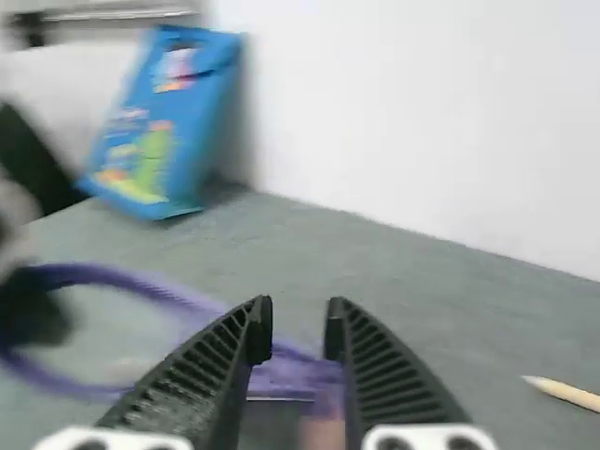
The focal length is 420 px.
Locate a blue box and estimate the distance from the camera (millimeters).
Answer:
(168,121), 568 millimeters

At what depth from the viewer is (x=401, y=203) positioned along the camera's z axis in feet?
1.697

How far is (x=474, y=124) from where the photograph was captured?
0.430 meters

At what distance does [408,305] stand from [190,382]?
1.081 ft

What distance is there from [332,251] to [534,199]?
0.695ft

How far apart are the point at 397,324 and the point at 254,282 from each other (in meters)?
0.148

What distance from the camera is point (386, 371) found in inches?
3.64

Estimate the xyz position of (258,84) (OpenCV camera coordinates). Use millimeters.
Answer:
(-57, -193, 586)

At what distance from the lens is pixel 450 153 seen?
45.7 cm

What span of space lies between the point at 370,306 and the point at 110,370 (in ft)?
0.745

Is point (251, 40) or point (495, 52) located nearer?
point (495, 52)

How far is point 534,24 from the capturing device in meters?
0.366

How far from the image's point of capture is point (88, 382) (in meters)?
0.339

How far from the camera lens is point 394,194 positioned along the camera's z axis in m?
0.518

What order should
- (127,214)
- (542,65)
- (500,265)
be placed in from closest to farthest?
(542,65), (500,265), (127,214)

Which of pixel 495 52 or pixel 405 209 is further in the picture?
pixel 405 209

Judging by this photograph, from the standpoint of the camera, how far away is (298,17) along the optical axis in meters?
0.512

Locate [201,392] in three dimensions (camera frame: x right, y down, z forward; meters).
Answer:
(-0.020, 0.034, 0.087)
